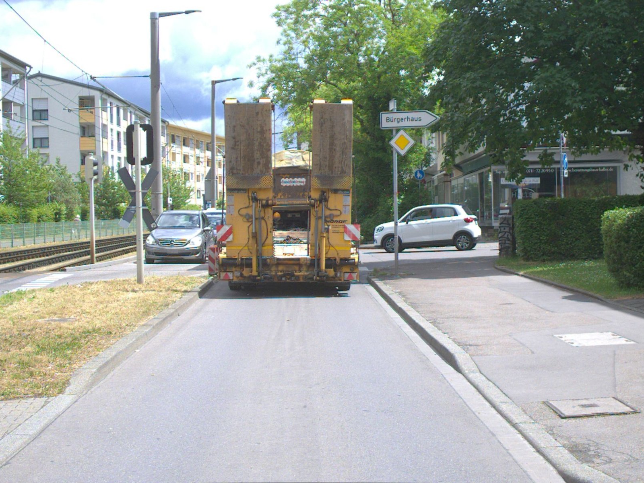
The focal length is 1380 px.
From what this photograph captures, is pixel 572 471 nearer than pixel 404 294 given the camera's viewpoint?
Yes

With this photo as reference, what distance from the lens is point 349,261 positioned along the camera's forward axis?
24314 mm

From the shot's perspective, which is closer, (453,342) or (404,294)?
(453,342)

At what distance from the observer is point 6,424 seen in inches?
383

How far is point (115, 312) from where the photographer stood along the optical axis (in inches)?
755

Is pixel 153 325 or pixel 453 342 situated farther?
pixel 153 325

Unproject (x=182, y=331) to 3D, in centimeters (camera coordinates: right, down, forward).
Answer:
(-178, 113, 1753)

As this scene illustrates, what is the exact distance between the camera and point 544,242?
104ft

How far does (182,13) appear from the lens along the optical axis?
56654 millimetres

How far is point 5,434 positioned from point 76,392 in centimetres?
205

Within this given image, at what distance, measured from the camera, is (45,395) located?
1110cm

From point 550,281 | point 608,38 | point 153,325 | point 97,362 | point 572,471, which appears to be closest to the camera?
point 572,471

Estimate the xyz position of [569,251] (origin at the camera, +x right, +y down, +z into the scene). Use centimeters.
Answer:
(565, 23, 3153)

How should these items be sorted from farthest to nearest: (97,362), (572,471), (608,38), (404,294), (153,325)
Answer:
(608,38), (404,294), (153,325), (97,362), (572,471)

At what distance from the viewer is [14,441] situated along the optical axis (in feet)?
29.5

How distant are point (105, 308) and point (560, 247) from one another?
14439mm

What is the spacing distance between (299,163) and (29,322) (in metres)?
18.0

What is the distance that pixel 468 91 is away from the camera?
111 feet

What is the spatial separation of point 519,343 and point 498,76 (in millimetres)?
17604

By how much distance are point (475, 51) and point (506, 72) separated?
431 cm

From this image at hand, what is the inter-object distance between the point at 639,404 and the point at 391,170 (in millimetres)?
48806

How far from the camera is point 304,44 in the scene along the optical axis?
59807mm

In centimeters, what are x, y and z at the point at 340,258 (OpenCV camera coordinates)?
(32, 30, 2446)
